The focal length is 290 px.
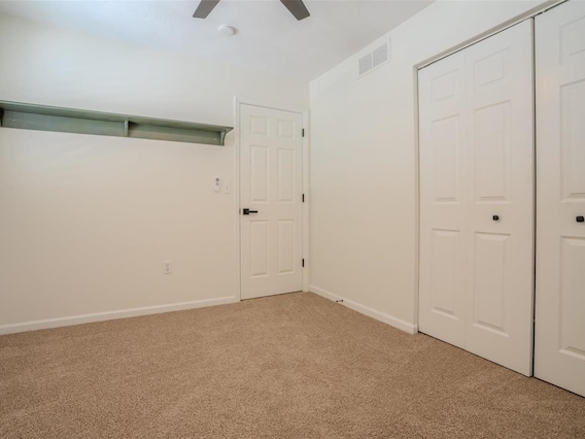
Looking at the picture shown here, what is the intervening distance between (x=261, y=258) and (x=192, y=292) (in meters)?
0.86

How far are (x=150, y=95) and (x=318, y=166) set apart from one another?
1977mm

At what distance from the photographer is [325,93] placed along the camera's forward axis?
3.43 meters

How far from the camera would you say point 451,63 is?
223 cm

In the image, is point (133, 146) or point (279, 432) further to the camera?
point (133, 146)

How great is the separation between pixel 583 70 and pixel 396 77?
124 centimetres

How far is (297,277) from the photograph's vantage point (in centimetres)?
367

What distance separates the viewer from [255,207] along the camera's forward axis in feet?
11.1

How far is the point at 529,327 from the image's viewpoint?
184 cm

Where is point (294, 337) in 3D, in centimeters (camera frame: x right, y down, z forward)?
(1, 97, 237)

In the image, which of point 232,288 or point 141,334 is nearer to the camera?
point 141,334

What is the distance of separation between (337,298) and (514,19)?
270 cm

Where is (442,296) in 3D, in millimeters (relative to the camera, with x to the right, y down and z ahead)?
(1167, 601, 2325)

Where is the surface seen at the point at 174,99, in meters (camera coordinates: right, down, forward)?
(-1.23, -1.24, 2.95)

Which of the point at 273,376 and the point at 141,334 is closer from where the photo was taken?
the point at 273,376

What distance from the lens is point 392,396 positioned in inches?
64.0

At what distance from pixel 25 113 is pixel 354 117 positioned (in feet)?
9.77

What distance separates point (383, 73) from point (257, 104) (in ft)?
4.61

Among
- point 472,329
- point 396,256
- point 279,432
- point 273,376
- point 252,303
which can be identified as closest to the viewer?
point 279,432

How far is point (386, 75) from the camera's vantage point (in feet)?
8.74

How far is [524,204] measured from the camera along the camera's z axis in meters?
1.85

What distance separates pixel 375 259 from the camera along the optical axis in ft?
9.25

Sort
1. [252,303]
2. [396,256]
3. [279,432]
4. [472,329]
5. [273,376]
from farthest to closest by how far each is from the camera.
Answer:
[252,303] → [396,256] → [472,329] → [273,376] → [279,432]
